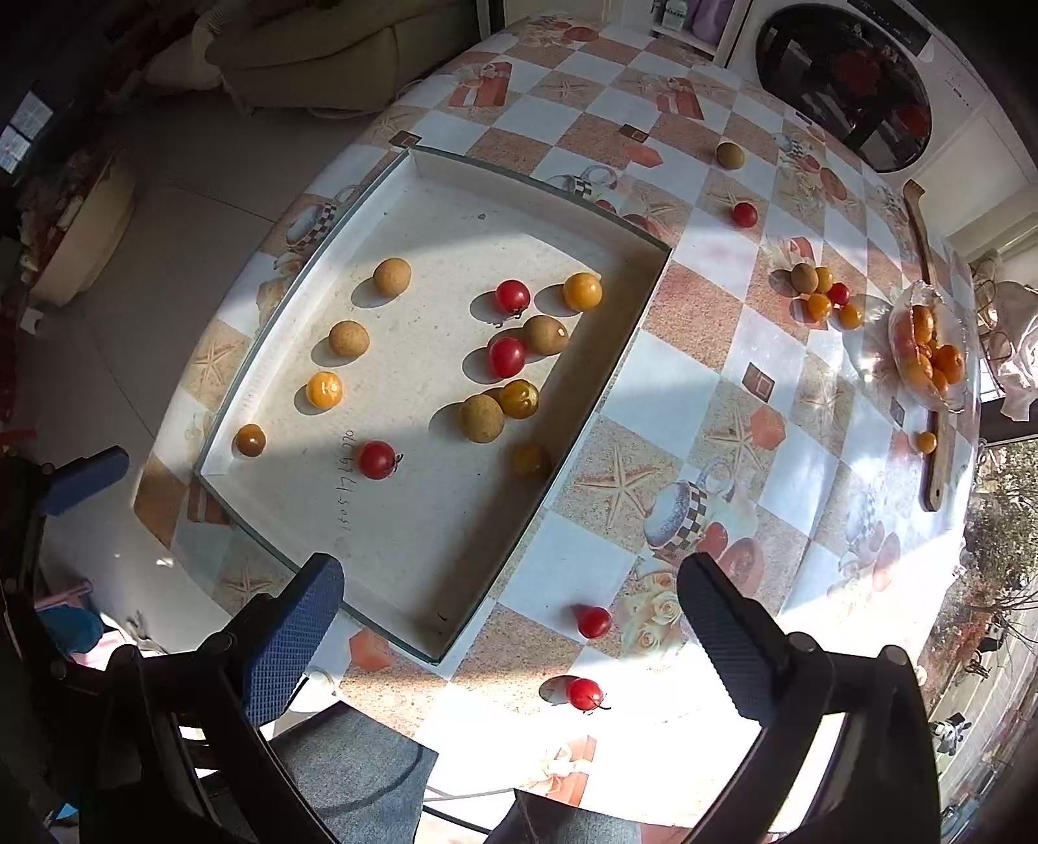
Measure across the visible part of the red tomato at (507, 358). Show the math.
Physical span ≈ 2.4 cm
Edge pixels: (505, 337), (509, 377)
Span in the image = sqrt((509 - 505)^2 + (377 - 337)^2) = 40 px
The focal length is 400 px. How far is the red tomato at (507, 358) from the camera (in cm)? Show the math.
Depth = focal length * physical span / span in the image = 400 * 2.4 / 40 = 24.0 cm
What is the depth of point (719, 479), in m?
0.236
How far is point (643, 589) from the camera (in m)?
0.231
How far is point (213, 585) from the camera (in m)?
0.238
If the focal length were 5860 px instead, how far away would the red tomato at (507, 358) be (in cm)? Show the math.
Depth = focal length * physical span / span in the image = 5860 * 2.4 / 40 = 351.6 cm
